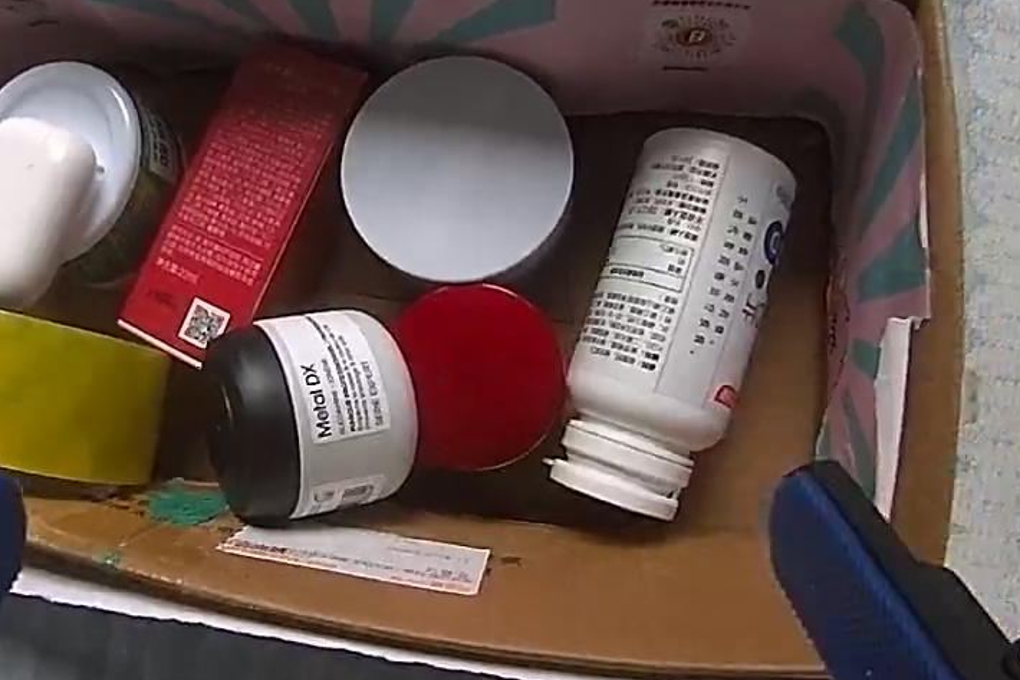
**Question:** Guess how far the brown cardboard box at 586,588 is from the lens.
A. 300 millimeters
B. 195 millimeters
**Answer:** B

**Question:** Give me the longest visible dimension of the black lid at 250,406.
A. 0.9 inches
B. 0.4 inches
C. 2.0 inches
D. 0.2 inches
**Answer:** C

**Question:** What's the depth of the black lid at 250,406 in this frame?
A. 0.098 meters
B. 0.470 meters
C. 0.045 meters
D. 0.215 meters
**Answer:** D

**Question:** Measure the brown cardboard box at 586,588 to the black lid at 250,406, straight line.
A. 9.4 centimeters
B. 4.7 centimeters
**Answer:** A

